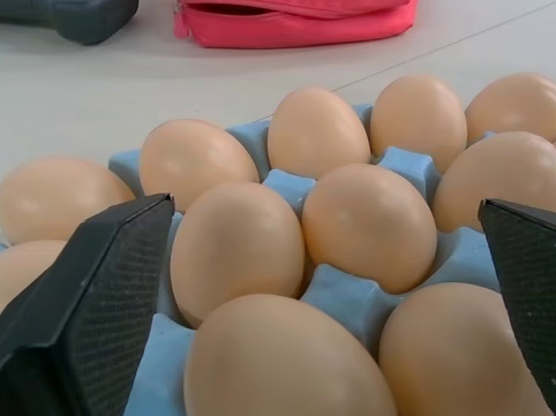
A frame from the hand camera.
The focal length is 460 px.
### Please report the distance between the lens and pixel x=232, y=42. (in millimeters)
339 millimeters

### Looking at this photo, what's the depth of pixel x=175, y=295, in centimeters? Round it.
13 centimeters

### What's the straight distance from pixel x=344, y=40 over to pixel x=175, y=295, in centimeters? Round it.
27 centimeters

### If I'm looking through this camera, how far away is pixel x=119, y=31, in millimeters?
388 millimeters

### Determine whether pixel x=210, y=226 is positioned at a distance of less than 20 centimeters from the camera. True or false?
True

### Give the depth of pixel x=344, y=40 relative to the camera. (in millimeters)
345 millimeters

